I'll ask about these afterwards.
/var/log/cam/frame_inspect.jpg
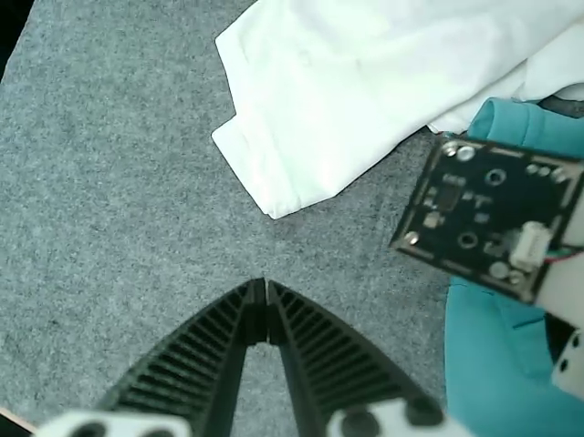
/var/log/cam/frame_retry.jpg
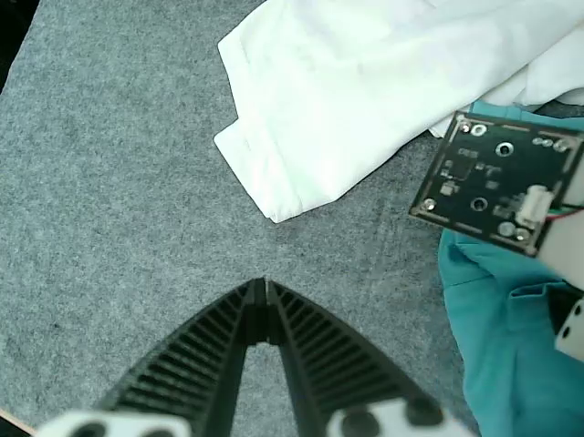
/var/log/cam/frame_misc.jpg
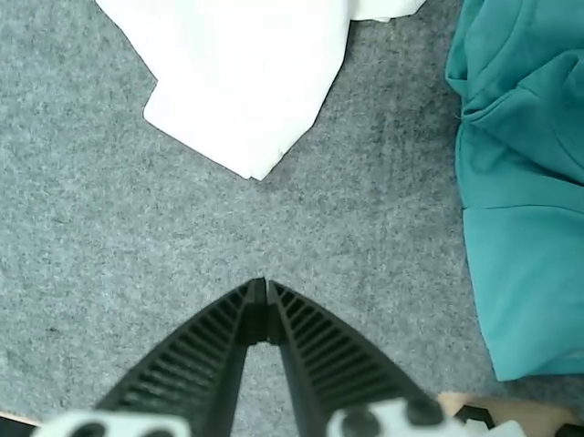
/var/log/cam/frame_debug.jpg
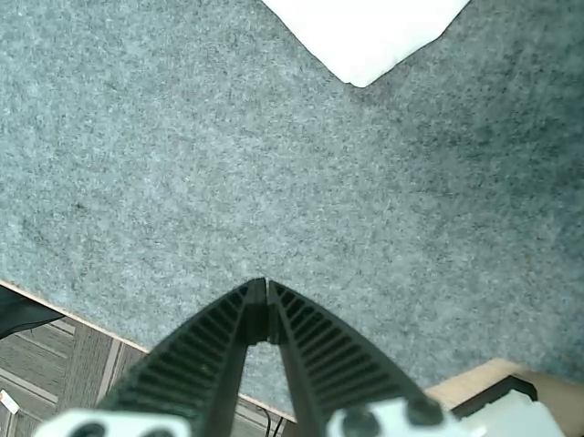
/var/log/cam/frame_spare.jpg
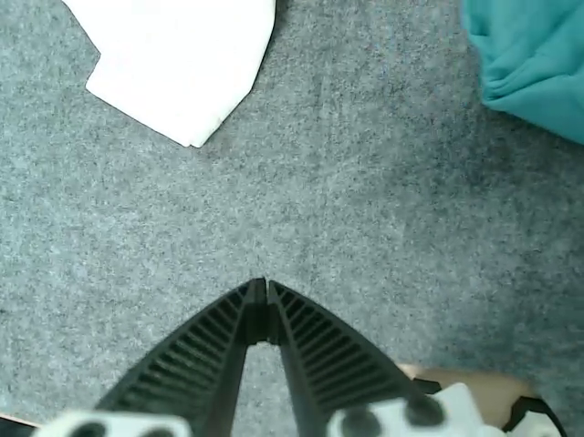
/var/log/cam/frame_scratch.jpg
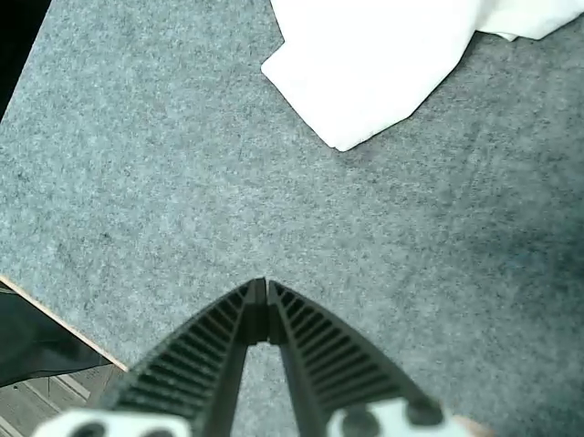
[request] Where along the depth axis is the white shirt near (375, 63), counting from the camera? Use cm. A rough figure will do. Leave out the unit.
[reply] 25
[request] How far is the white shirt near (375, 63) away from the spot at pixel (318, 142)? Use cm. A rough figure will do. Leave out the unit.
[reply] 6
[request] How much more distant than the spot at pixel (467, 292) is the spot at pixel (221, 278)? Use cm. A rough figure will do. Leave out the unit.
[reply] 5
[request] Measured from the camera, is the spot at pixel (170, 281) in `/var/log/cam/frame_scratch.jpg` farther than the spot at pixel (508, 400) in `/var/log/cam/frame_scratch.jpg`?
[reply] yes
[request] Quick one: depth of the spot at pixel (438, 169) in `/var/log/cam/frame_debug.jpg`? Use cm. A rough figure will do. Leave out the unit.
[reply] 22
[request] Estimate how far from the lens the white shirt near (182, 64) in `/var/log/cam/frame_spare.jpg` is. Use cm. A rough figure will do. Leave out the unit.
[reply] 24
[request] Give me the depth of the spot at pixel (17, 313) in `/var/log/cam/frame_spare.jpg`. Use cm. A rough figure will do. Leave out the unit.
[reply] 29
